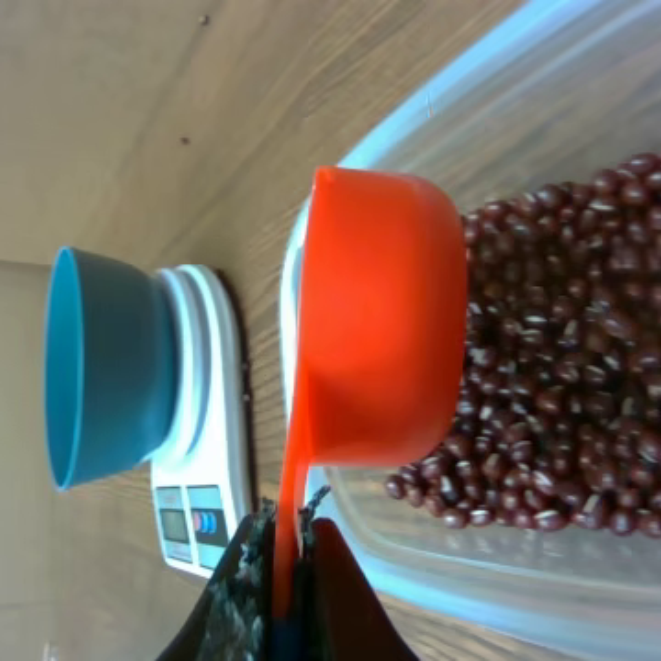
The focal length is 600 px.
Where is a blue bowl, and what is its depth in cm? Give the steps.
Pixel: (111, 351)
Edge pixels: (110, 259), (110, 474)
Size in pixels = 474 - 259 = 215 px
Real size ≈ 13.8 cm
Distance from the camera = focal length * real size / size in pixels = 600 * 13.8 / 215 = 38.5 cm
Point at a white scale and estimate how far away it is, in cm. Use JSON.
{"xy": [201, 476], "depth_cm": 39.4}
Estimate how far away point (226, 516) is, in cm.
36.1
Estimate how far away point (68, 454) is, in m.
0.445
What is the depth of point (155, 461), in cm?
43.3
